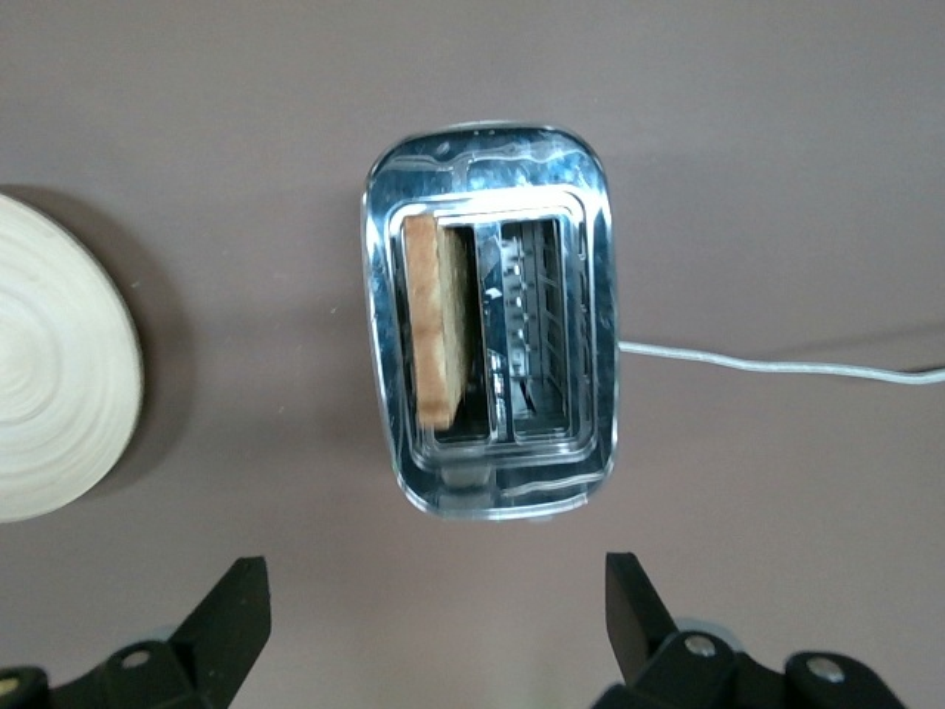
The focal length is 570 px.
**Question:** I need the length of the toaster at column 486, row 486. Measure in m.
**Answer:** Roughly 0.248 m.

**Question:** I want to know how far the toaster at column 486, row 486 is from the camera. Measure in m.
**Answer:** Its depth is about 0.375 m.

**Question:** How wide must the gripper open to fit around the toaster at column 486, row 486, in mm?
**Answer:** Maybe 153 mm.

